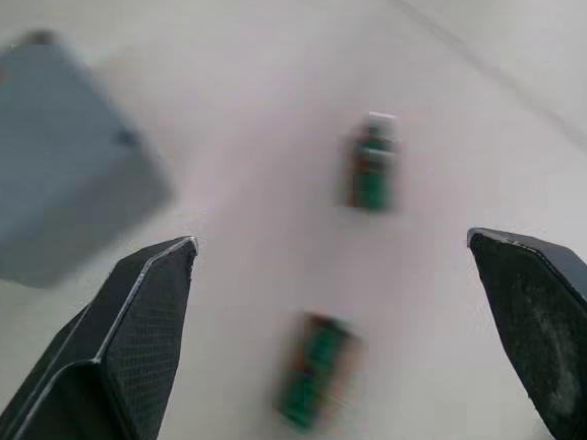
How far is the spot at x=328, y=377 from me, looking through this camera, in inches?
That's 6.4 in.
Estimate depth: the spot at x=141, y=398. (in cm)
I'd say 6.8 cm.
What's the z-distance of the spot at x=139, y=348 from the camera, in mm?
Looks like 68 mm.
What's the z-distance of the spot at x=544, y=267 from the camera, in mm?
69 mm, roughly.
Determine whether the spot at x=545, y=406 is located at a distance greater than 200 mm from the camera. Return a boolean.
False
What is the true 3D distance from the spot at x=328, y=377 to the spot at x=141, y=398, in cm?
Roughly 10.8 cm.
